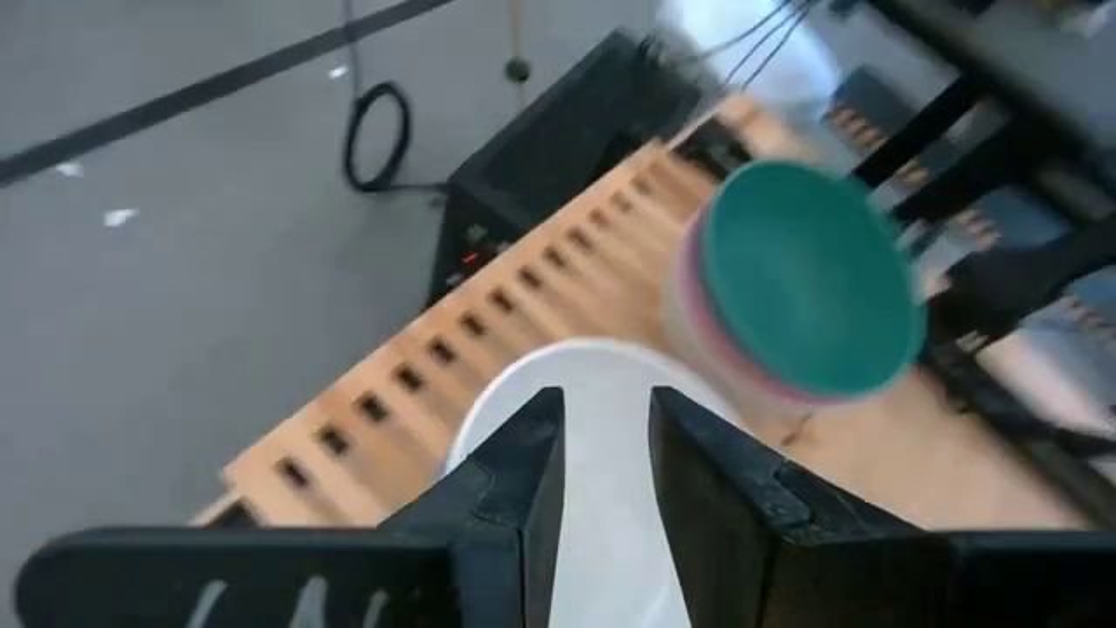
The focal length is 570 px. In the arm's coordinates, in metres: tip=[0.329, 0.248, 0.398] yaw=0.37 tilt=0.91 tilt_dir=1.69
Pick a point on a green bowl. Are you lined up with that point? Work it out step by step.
Green bowl: pixel (804, 262)
Going straight down, the gripper lands at: (456, 559)
Error right in the image ≈ 0.198 m
Error up in the image ≈ 0.175 m
Image right, in the arm's axes = (cos(yaw), sin(yaw)) = (cos(0.37), sin(0.37)) = (0.932, 0.362)
Image up, in the arm's axes = (-sin(yaw), cos(yaw)) = (-0.362, 0.932)
Move = error right × image right + error up × image up = 0.198 × (0.932, 0.362) + 0.175 × (-0.362, 0.932) = (0.121, 0.235) m
New position = tip + move = (0.329, 0.248) + (0.121, 0.235) = (0.450, 0.483) m
Distance to move = √(0.121² + 0.235²) = 0.264 m
Lined up (within 0.02 m)? 0.264 ≥ 0.02, so no
